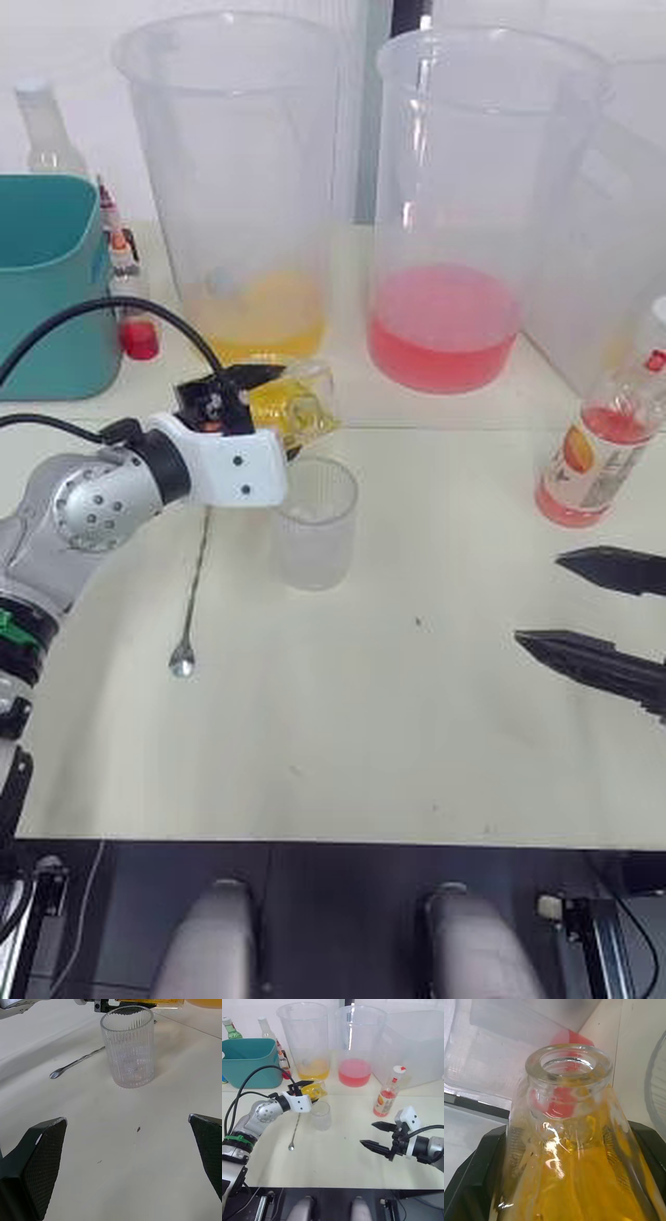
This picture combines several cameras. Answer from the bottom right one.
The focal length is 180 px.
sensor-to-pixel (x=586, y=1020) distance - 0.38 metres
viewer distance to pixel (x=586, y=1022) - 0.39 metres
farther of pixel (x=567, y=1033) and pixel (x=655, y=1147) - pixel (x=567, y=1033)
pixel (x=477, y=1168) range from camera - 0.06 metres
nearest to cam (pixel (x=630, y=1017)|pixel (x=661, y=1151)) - pixel (x=661, y=1151)
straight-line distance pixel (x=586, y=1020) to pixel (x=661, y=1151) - 0.38 metres
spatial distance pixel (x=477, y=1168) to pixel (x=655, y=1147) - 0.06 metres
